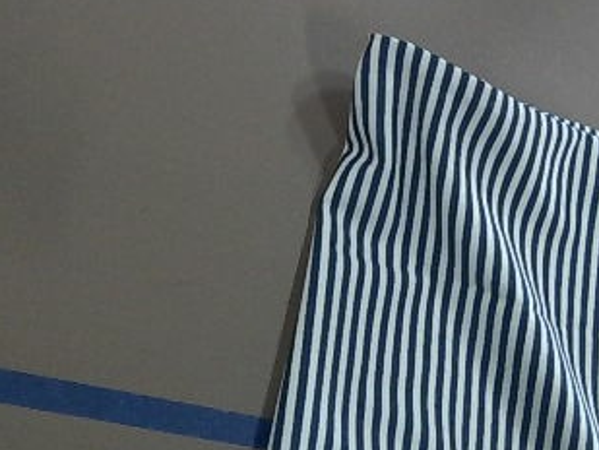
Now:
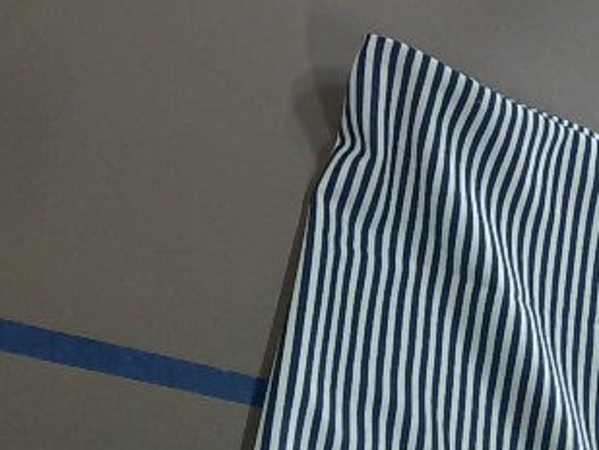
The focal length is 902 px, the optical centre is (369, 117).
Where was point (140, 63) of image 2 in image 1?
[128, 77]
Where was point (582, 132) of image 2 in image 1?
[595, 135]
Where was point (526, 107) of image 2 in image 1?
[538, 110]
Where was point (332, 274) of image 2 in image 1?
[341, 290]
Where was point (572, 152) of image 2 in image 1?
[586, 156]
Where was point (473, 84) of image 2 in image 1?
[485, 85]
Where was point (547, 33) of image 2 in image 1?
[555, 33]
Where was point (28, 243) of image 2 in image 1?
[13, 273]
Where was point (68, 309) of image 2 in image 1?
[58, 342]
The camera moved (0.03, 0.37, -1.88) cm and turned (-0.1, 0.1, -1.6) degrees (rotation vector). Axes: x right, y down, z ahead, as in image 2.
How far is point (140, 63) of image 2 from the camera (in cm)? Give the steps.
In image 1: (128, 77)
Lens distortion: small
With the camera's turn undone = (128, 77) rotated by (0.1, -0.1, 1.6) degrees = (128, 69)
Parallax in x = 128 - 140 = -12 px
Pixels from centre = 128 - 369 = -241 px
Depth = (focal length × move right - pixels from centre × move ahead) / parallax = (902 × 0.03 - (-241) × (-1.88)) / (-12) = (27.06 - 453.08) / (-12) = -426.02 / (-12) = 35.5 cm
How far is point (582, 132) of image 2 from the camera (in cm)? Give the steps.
In image 1: (595, 135)
Lens distortion: small
With the camera's turn undone = (595, 135) rotated by (0.1, -0.1, 1.6) degrees = (593, 140)
Parallax in x = 593 - 582 = 11 px
Pixels from centre = 593 - 369 = 224 px
Depth = (focal length × move right - pixels from centre × move ahead) / parallax = (902 × 0.03 - 224 × (-1.88)) / 11 = (27.06 - (-421.12)) / 11 = 448.18 / 11 = 40.7 cm
